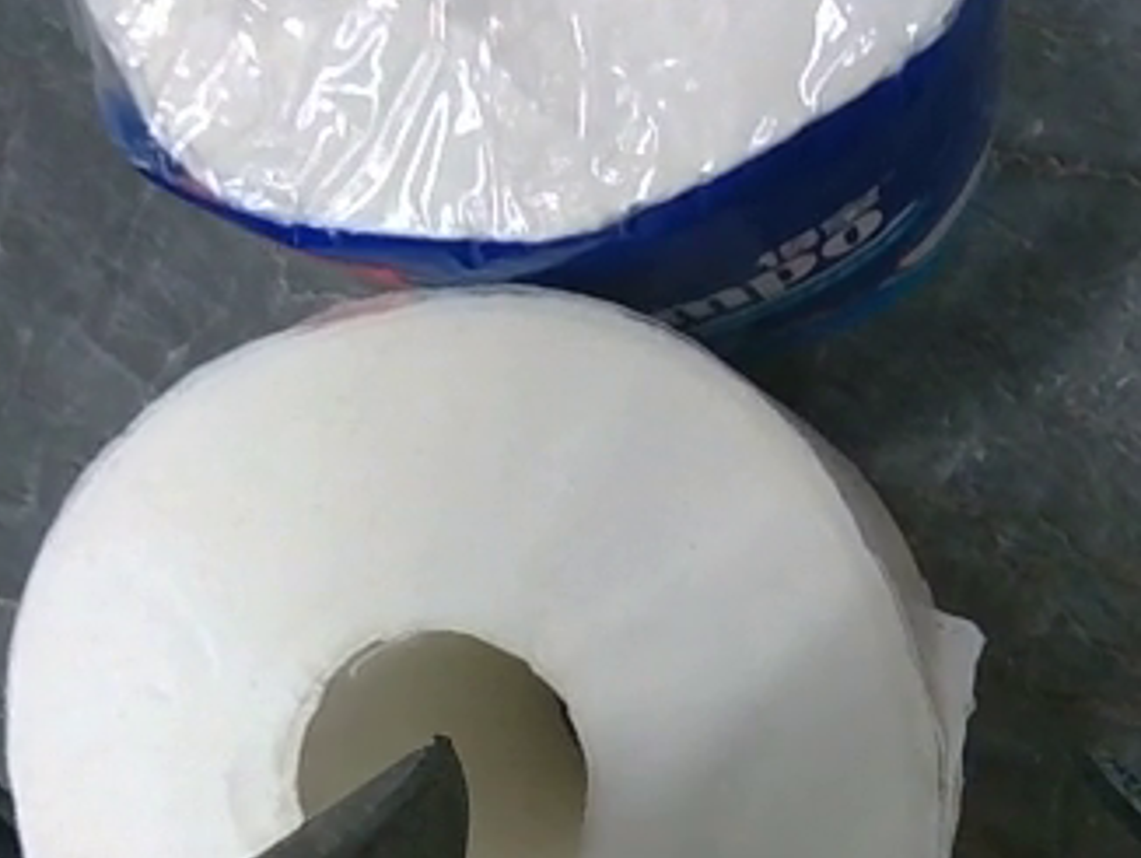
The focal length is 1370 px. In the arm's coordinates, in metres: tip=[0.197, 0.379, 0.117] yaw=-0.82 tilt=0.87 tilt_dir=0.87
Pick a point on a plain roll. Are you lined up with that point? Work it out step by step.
Plain roll: pixel (509, 523)
Where the gripper would land if lowered vertically: (760, 785)
Offset right in the image ≈ -0.027 m
Offset up in the image ≈ 0.028 m
Image right, in the arm's axes = (cos(yaw), sin(yaw)) = (cos(-0.82), sin(-0.82)) = (0.682, -0.731)
Image up, in the arm's axes = (-sin(yaw), cos(yaw)) = (0.731, 0.682)
Move = offset right × image right + offset up × image up = -0.027 × (0.682, -0.731) + 0.028 × (0.731, 0.682) = (0.002, 0.039) m
Goal = tip + move = (0.197, 0.379) + (0.002, 0.039) = (0.199, 0.418) m
Distance to move = √(0.002² + 0.039²) = 0.039 m
Lined up (within 0.02 m)? 0.039 ≥ 0.02, so no
